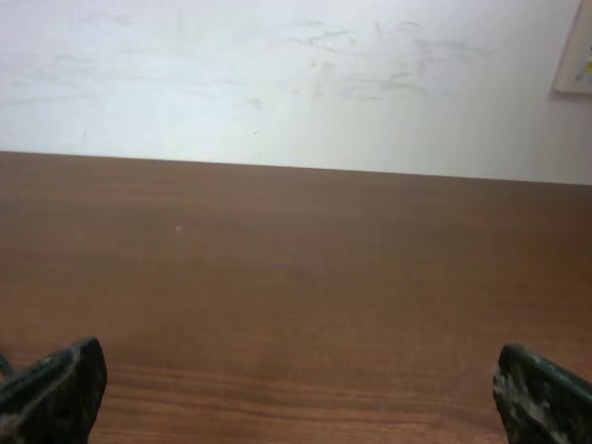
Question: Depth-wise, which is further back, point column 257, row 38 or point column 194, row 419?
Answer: point column 257, row 38

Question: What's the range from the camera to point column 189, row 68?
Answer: 0.560 meters

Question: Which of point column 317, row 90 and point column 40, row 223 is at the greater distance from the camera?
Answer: point column 317, row 90

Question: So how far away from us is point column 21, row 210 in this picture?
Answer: 0.483 meters

